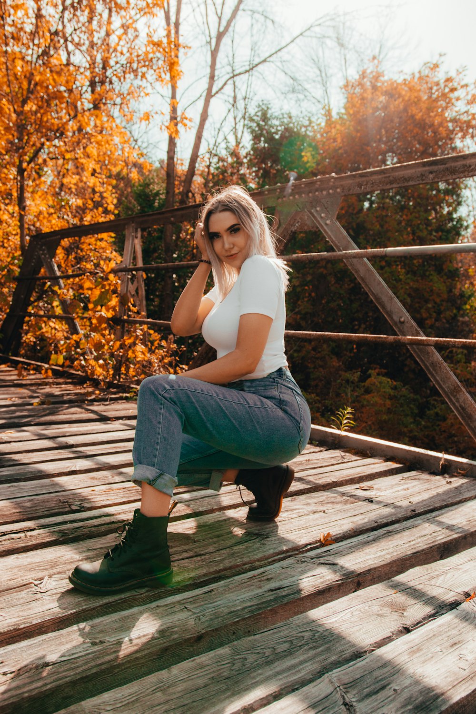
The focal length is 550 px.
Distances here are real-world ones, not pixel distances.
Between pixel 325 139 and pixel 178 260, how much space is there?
4051mm

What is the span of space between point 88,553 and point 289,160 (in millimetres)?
10254

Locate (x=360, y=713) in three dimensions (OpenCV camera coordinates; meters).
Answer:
(0.22, 0.64, 0.99)

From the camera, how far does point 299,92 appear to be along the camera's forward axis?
38.7 feet

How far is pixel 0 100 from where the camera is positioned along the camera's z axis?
18.6 feet

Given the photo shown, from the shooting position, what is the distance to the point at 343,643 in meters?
1.21

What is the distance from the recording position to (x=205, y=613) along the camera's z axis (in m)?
1.30

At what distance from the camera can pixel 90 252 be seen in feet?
23.8

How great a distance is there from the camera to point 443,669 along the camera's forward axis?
1.11m

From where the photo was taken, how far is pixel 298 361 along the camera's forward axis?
9.17 meters

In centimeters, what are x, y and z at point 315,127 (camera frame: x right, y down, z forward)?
(146, -432, 1042)

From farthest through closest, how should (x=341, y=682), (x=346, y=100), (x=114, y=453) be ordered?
(x=346, y=100) → (x=114, y=453) → (x=341, y=682)

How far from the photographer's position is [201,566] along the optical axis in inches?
61.1

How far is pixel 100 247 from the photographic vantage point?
7504 mm

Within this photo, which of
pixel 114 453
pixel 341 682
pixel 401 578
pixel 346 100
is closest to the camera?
pixel 341 682

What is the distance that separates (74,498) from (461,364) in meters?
7.09

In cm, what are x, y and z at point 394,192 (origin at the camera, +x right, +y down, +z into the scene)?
(261, -275, 923)

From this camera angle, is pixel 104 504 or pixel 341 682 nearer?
pixel 341 682

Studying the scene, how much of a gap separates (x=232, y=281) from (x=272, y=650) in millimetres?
1327

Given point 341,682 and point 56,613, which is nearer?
point 341,682

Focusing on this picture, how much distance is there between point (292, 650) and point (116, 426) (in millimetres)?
2340

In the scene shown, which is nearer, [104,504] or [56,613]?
[56,613]

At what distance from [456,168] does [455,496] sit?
1.33 meters
